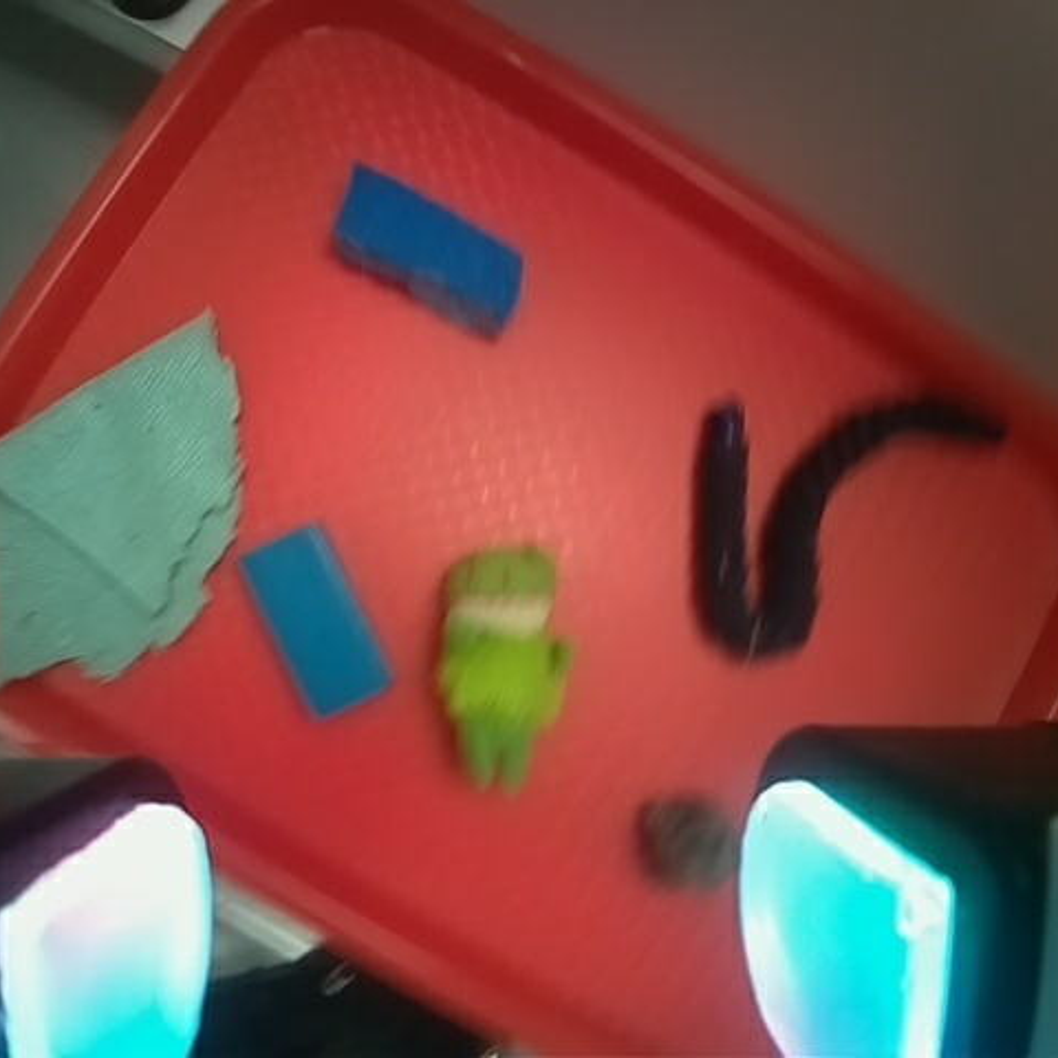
Roughly how long would you say the sponge is?
A. 14.9 cm B. 7.8 cm
B.
How far should the jaws open to grab the sponge?
A. 0.8 cm B. 1.7 cm C. 3.6 cm
C.
What's the camera's distance to the sponge?
A. 13.8 cm B. 6.8 cm C. 28.0 cm
C.
